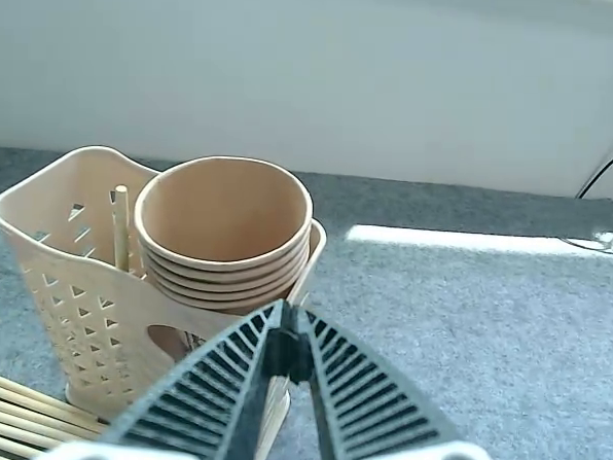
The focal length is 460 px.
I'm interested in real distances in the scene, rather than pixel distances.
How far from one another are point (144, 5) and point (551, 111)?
0.45m

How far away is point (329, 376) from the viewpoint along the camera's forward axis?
0.10m

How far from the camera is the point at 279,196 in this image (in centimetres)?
22.3

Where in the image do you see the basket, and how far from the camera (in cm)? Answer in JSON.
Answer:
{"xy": [68, 280], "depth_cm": 21.8}

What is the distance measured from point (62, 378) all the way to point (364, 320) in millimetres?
228

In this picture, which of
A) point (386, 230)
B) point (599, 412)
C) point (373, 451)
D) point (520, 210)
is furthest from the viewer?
point (520, 210)

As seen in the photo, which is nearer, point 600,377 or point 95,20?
point 600,377

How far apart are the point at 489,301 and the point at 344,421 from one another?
0.38 metres

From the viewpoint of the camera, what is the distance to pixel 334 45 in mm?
467

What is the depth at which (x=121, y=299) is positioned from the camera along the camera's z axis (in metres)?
0.21

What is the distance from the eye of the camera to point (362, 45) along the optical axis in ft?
1.53

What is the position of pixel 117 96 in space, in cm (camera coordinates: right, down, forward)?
(-19.8, -14.1, 49.5)

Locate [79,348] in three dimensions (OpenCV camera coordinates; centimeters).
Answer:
(-12.4, 6.5, 26.0)

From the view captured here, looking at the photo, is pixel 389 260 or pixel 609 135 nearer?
pixel 389 260

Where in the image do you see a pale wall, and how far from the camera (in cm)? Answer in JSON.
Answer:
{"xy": [392, 70], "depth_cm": 48.5}

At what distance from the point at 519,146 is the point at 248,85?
32.8cm

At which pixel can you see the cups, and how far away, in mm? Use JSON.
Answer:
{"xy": [228, 219], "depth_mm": 240}

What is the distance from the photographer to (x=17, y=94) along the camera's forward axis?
489mm

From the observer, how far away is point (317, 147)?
1.777 ft

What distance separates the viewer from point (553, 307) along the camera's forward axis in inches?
17.22
